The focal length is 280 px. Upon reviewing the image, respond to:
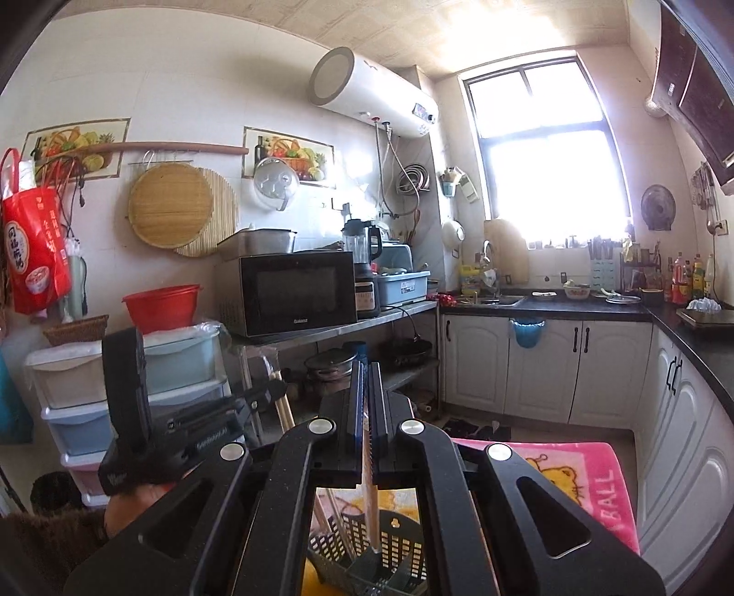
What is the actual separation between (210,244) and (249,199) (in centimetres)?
29.8

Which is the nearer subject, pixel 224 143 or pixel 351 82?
pixel 224 143

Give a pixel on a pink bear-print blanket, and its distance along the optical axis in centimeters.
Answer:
(574, 477), 36.2 centimeters

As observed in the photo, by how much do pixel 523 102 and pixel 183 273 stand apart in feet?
8.50

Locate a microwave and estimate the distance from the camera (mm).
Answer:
(298, 298), 920 mm

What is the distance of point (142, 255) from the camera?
83.7cm

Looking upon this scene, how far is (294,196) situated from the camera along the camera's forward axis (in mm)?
1322

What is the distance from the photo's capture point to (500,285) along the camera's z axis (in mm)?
1829

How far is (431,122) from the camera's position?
5.436 feet

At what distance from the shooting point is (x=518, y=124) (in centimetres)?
166.1

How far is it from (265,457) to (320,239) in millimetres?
1484

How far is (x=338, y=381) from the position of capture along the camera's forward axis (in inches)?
43.79

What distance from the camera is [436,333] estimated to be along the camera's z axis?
1642 millimetres

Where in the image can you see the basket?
(399,546)

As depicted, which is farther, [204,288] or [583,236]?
[583,236]

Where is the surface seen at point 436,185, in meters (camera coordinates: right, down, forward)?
(0.512, -0.819, 1.822)

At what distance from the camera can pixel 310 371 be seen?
114.8 centimetres

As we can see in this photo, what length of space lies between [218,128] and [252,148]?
0.21 m

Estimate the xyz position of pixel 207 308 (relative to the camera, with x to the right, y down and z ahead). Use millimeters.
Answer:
(-655, 30, 1051)

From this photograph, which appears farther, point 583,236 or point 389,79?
point 583,236
